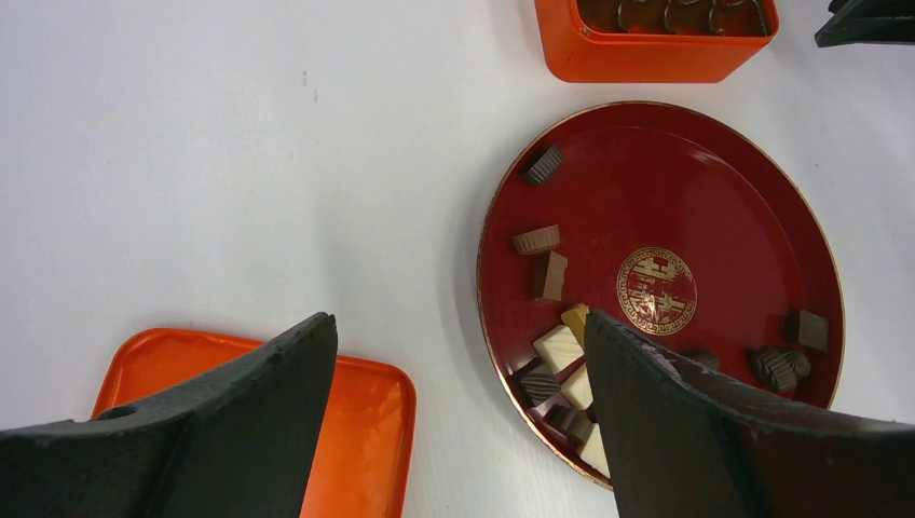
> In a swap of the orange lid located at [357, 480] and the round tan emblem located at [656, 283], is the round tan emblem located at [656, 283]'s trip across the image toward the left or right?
left
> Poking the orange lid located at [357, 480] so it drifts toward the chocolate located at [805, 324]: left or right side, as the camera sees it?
left
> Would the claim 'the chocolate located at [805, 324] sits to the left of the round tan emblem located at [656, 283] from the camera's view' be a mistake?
yes
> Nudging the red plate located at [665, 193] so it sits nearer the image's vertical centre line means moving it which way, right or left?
left
